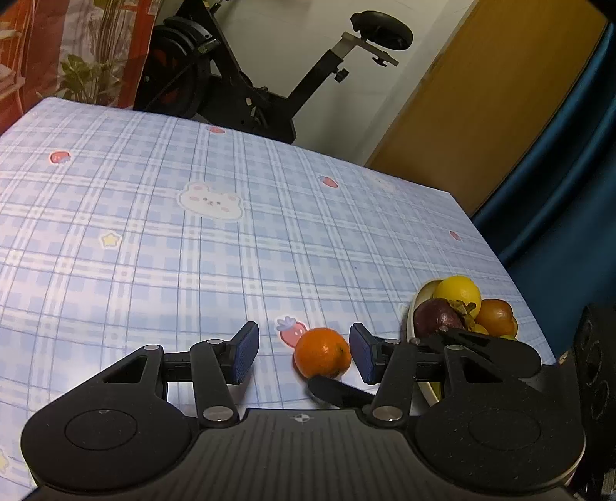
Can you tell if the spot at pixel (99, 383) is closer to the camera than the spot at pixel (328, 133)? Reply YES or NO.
YES
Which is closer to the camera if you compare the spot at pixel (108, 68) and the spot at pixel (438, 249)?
the spot at pixel (438, 249)
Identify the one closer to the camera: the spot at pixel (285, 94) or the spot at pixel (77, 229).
the spot at pixel (77, 229)
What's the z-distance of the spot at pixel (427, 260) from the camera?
approximately 13.5 inches
